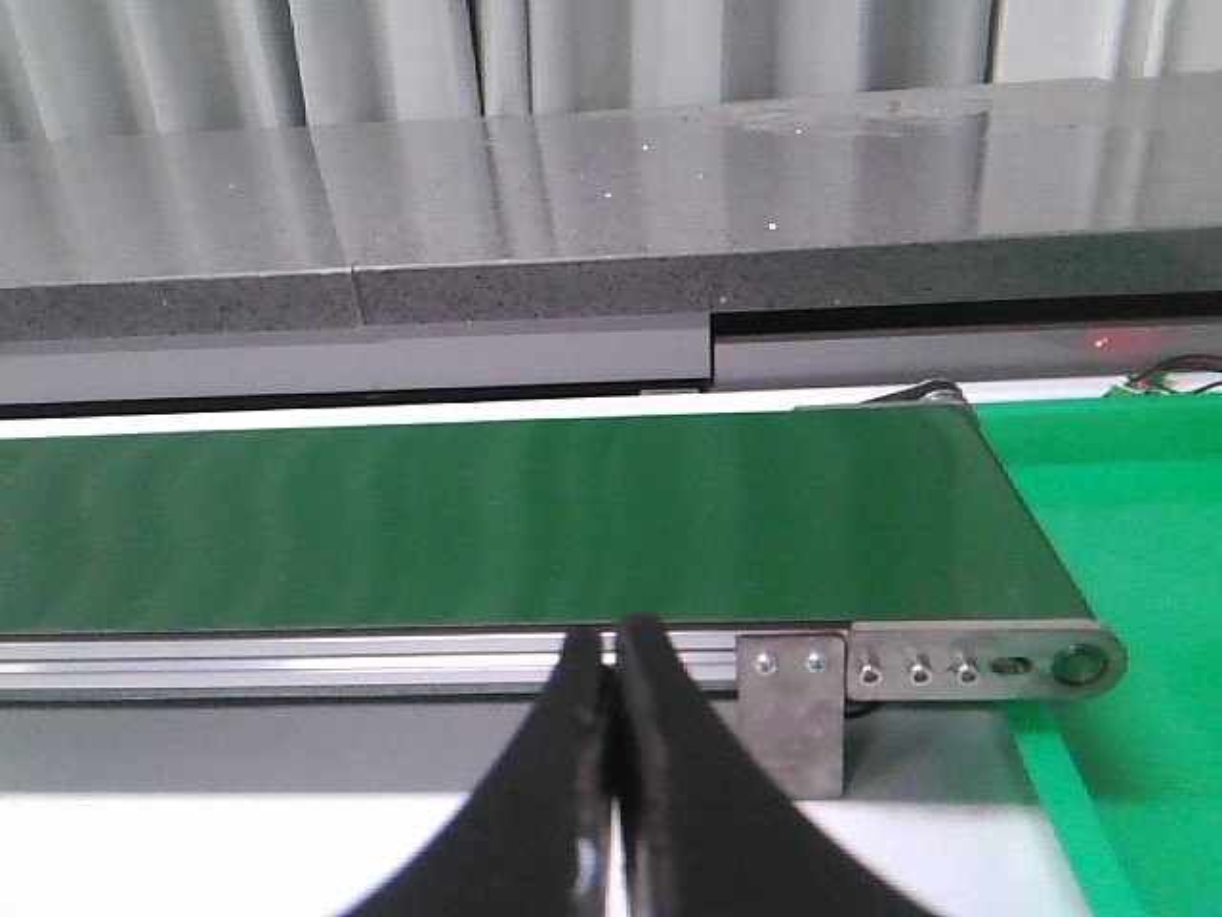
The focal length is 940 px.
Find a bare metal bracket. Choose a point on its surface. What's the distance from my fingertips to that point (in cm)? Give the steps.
Where the fingertips would meet: pixel (629, 694), depth: about 11.7 cm
Bare metal bracket: pixel (791, 673), depth: about 29.7 cm
Ahead = object depth - fingertip depth = 29.7 - 11.7 = 18.0 cm
Right of the fingertips: about 5.6 cm
Down from the fingertips: about 4.3 cm
Distance = sqrt(ahead^2 + right^2 + down^2) = sqrt(18.0^2 + 5.6^2 + 4.3^2) = 19.3 cm
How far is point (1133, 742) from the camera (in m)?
0.331
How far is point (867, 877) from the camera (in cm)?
6.4
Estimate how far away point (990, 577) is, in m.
0.309
